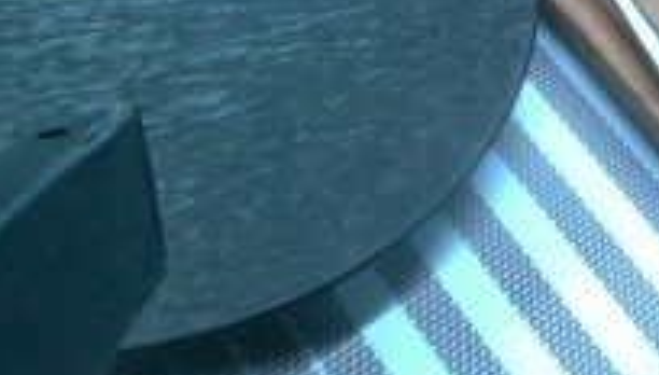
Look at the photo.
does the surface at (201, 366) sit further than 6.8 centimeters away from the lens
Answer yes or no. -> Yes
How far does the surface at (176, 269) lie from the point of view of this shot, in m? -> 0.146 meters
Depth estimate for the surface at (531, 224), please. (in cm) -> 17.2 centimeters
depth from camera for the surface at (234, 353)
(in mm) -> 158 millimeters
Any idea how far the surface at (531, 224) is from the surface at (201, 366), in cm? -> 8.4 centimeters
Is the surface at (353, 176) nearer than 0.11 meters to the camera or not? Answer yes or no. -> No
